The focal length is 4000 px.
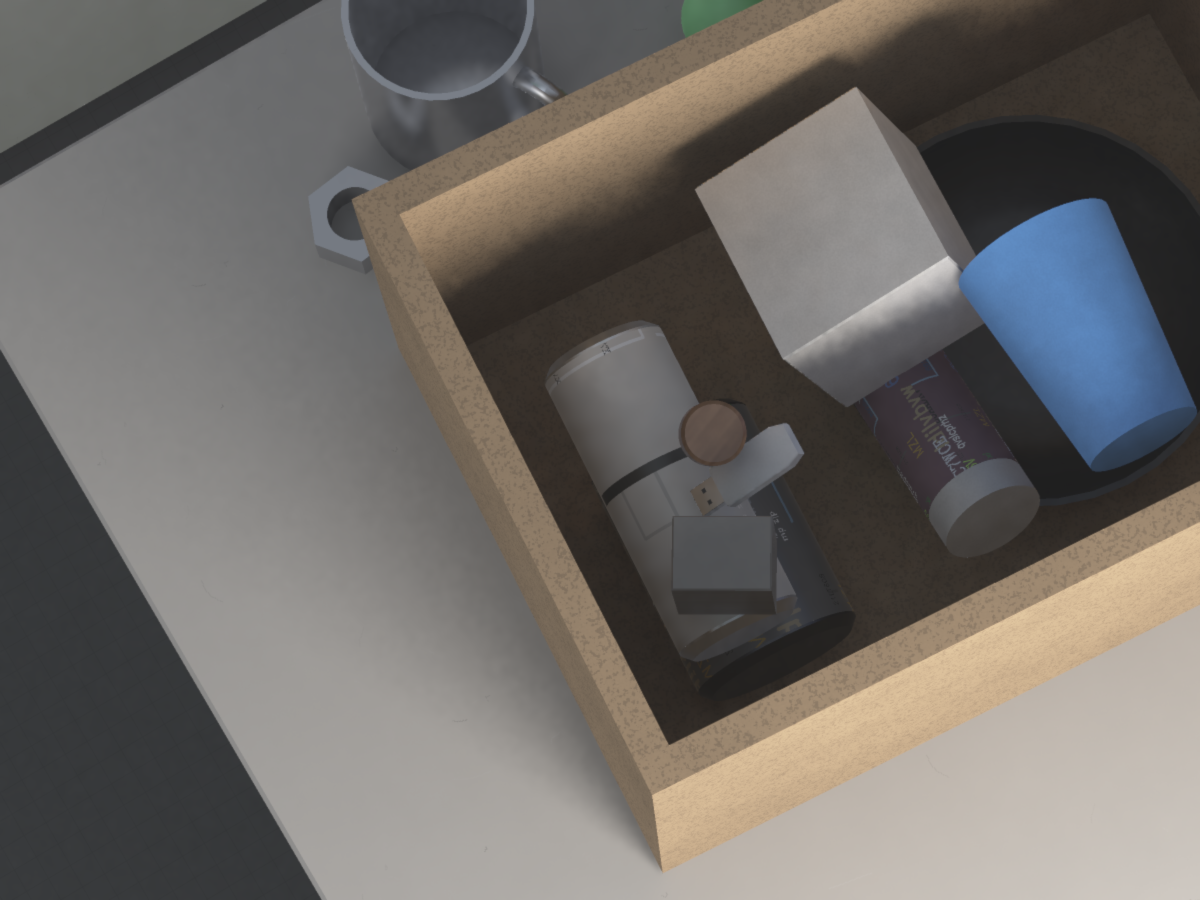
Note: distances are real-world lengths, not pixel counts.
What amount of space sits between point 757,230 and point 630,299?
0.164 m

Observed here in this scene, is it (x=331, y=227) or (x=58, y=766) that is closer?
(x=331, y=227)

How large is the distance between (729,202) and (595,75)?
0.195 metres

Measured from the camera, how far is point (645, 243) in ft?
5.712

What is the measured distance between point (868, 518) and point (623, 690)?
0.265m

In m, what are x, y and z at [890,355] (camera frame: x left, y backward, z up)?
(-0.118, -1.625, 0.038)

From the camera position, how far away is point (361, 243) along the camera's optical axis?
5.745ft

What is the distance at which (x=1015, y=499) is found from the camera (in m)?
1.620

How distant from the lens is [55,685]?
245.8cm

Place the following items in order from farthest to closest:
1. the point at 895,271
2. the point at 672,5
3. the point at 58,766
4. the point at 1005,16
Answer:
the point at 58,766, the point at 672,5, the point at 1005,16, the point at 895,271

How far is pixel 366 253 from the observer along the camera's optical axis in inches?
68.90

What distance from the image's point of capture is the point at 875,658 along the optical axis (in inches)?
58.97

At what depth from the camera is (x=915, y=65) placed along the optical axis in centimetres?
168.6

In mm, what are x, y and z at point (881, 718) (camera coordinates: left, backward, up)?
(-112, -1586, -106)

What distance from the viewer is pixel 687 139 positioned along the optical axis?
64.21 inches

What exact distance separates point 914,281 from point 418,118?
24.6 cm

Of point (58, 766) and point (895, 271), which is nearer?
point (895, 271)
